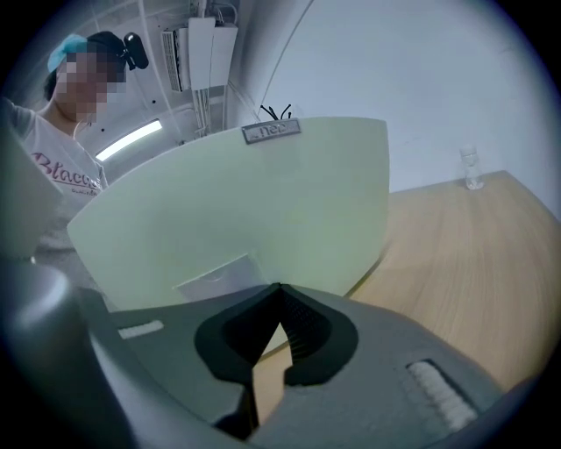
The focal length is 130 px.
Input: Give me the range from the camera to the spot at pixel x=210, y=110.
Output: 188.5 cm
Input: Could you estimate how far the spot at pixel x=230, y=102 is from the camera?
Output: 179.5 cm
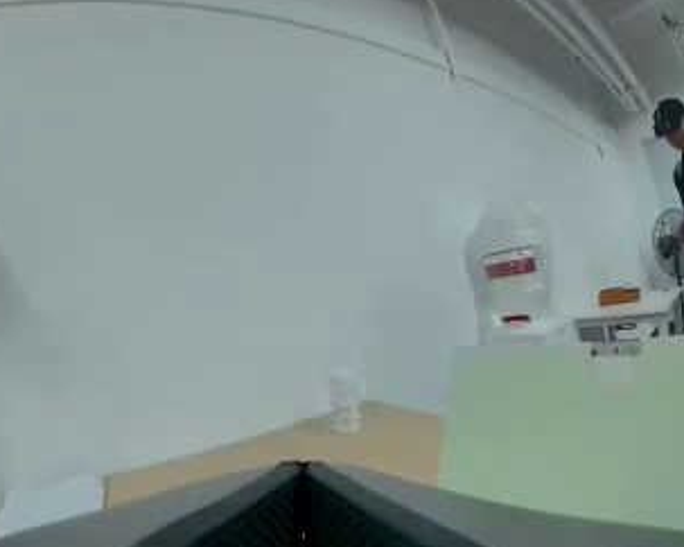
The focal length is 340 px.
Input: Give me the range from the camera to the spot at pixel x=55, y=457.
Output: 52.9 cm
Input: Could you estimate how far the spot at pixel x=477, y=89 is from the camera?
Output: 169.6 cm
